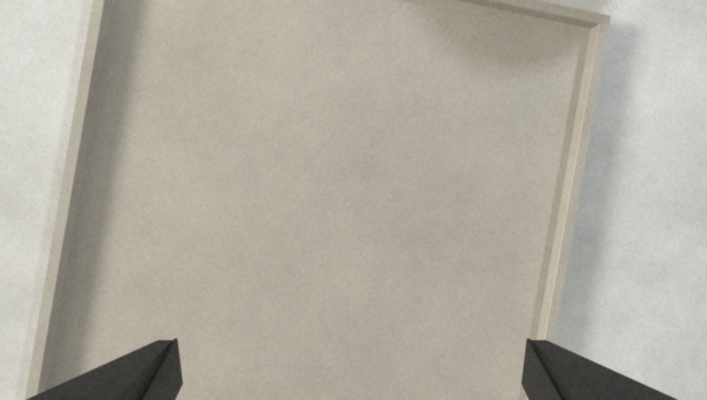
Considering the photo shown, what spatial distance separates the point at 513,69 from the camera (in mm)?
256

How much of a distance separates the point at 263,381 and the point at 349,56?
16.1 cm

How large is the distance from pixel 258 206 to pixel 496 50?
0.139m

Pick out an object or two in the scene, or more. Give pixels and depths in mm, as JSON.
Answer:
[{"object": "tray", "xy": [321, 194], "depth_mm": 249}]

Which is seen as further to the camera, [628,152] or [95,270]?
[628,152]

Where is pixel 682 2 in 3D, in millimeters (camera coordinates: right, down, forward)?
(169, -101, 266)

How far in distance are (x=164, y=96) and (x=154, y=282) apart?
0.087 metres

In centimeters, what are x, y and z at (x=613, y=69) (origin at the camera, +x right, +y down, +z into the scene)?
(13.2, -6.6, 26.4)

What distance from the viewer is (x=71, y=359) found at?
24.1 cm

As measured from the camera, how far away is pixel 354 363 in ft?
0.827

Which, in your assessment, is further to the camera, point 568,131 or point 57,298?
point 568,131

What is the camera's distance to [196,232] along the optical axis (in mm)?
244

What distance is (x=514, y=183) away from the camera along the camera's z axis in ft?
0.844

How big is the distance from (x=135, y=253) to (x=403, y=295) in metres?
0.129

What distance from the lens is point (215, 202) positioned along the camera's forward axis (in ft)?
0.804

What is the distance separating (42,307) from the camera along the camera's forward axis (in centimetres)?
23.1

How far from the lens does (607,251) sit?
0.265 m
